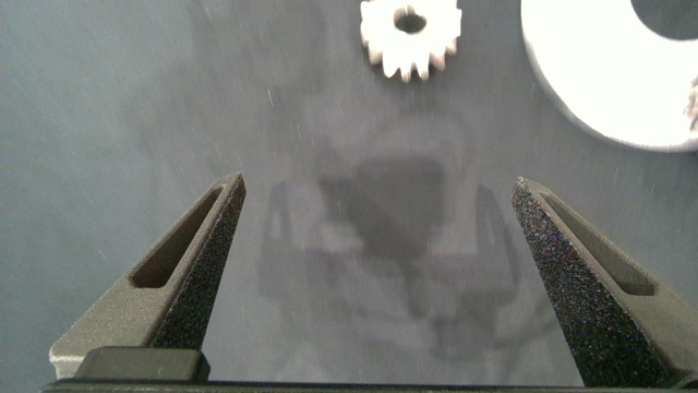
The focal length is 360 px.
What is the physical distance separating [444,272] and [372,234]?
0.138 feet

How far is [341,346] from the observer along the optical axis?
0.614 ft

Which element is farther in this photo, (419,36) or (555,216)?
(419,36)

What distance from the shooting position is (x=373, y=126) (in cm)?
17.8

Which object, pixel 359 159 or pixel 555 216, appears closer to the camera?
pixel 555 216

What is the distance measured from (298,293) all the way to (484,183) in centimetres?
11.1

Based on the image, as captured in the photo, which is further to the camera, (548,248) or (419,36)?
(419,36)

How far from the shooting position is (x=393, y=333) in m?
0.186

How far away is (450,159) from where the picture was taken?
0.584ft

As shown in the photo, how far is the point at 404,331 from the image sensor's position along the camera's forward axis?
0.185m

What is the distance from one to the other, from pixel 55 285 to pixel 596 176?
0.289 meters

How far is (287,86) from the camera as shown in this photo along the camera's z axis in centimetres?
17.7

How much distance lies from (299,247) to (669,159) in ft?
0.622

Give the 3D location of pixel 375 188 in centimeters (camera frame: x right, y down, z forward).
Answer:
(1.4, -0.4, 18.0)

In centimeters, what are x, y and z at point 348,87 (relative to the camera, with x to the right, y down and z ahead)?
(0.0, -5.4, 17.6)

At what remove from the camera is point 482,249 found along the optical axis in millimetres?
181

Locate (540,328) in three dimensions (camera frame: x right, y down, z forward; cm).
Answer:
(10.0, 6.9, 18.3)

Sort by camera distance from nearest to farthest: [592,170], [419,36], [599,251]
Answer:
[599,251] → [419,36] → [592,170]

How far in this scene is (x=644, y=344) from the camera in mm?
67

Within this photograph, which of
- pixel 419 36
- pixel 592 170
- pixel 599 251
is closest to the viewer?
pixel 599 251

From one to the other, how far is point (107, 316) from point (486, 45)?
0.183m

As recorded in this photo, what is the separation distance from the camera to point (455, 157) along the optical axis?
178 millimetres
